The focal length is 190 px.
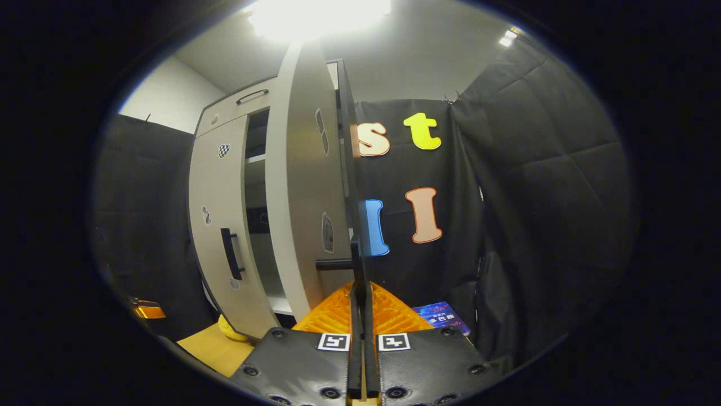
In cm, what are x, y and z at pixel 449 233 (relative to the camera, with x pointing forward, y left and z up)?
(87.1, -46.2, -15.7)

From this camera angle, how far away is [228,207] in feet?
1.150

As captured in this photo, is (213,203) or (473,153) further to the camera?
(473,153)

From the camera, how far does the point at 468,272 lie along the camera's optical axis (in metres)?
0.806

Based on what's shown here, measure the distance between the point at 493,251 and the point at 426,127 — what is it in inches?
32.80

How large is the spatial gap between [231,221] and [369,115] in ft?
2.910

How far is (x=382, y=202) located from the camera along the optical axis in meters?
0.872

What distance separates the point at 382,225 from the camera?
2.858 ft

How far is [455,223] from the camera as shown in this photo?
33.76 inches

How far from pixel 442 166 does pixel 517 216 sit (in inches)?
19.15

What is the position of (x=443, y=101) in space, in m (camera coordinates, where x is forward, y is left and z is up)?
(0.874, -0.516, 0.757)

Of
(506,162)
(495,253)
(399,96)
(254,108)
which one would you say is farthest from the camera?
(399,96)

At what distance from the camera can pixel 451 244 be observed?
86.8 cm

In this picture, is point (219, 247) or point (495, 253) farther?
point (495, 253)

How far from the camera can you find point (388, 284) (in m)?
0.868

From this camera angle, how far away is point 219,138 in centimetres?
35.6

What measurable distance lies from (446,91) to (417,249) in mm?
1163

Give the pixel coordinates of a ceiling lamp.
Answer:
(318, 14)
